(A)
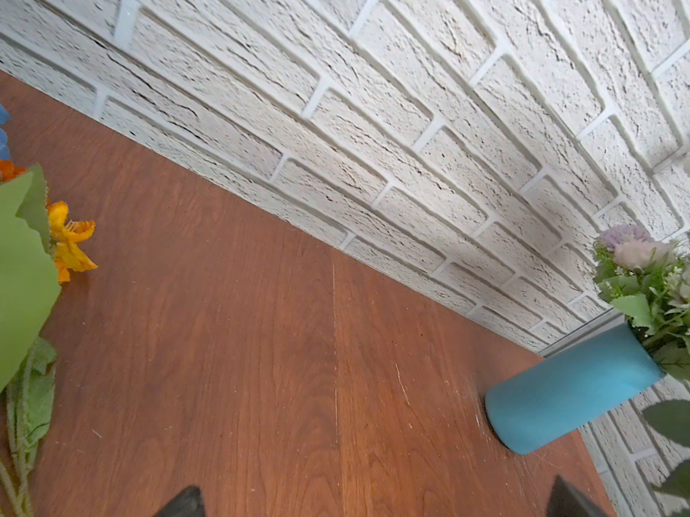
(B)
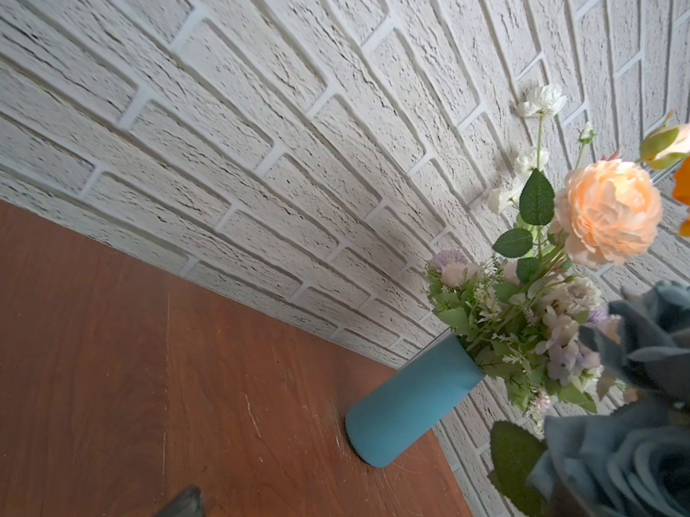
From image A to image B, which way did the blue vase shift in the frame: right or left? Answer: left
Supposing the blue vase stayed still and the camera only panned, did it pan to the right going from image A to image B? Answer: yes
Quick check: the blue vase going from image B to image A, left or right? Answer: right
